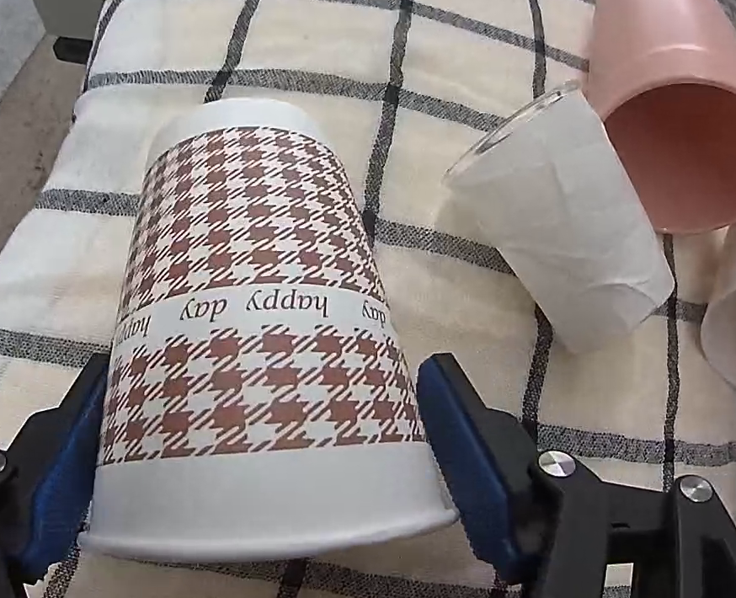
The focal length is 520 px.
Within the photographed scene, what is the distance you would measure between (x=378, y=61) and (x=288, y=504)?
0.526 ft

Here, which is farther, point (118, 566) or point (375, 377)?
point (118, 566)

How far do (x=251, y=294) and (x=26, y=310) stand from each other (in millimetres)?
95

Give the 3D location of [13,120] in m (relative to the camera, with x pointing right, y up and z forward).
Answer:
(-0.568, 0.280, 0.657)

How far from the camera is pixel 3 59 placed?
68.9 centimetres

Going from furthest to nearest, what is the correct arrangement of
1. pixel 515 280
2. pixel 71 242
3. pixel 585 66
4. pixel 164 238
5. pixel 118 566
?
1. pixel 585 66
2. pixel 515 280
3. pixel 71 242
4. pixel 118 566
5. pixel 164 238

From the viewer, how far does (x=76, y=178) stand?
145mm

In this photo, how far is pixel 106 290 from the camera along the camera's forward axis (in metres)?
0.137

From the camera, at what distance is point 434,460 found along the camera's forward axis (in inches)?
3.64

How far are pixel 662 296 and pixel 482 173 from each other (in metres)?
0.061

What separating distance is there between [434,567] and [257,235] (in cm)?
10.5

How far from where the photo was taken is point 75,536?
0.072 metres

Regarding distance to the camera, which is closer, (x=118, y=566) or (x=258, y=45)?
(x=118, y=566)

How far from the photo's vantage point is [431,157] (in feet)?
0.552

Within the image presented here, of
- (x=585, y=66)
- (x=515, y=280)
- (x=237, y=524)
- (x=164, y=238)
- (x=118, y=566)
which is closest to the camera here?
(x=237, y=524)

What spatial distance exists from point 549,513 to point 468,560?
73 mm

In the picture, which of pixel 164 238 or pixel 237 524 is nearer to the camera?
pixel 237 524

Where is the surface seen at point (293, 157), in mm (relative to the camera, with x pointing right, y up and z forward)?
(-15, 28, 100)

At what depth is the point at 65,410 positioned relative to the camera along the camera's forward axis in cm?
8.2

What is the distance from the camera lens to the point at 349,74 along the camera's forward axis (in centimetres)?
17.4

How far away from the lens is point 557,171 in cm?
12.3

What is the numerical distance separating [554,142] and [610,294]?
0.042 m

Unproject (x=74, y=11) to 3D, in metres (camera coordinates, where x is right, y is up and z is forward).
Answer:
(-0.329, 0.328, 0.456)
